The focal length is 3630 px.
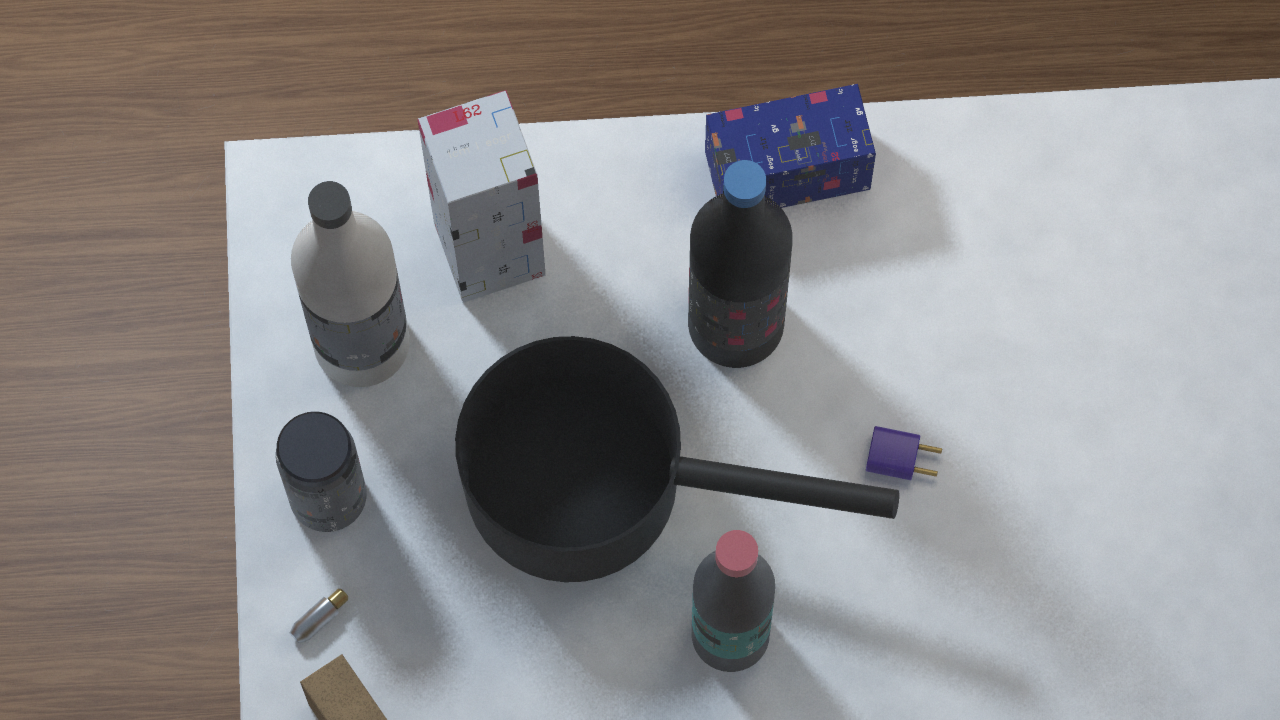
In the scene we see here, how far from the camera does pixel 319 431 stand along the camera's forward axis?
2.693 metres

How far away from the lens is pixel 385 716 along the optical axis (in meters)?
2.755

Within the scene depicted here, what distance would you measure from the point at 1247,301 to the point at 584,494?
1.792 feet

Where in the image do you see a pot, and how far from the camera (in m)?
(597,461), 2.816 m

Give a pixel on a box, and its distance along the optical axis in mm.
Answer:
(483,195), 2670 mm

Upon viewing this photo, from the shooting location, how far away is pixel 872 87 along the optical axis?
3.928 metres

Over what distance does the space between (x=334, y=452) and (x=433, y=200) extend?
9.18 inches

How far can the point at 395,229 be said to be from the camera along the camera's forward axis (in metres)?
2.884

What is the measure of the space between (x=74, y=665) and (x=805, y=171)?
4.044 ft

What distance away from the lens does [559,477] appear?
2.812 meters

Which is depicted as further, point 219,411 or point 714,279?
point 219,411

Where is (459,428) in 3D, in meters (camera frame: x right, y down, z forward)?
(-0.136, 0.052, 2.730)

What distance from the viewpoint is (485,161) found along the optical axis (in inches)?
105.17

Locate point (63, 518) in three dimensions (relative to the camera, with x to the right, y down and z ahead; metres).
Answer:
(-0.600, 0.165, 3.773)

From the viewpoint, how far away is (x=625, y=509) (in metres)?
2.803

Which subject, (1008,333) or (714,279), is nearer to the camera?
(714,279)

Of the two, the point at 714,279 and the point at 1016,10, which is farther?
the point at 1016,10

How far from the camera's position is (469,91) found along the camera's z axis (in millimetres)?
3929

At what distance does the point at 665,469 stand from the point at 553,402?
0.338 ft
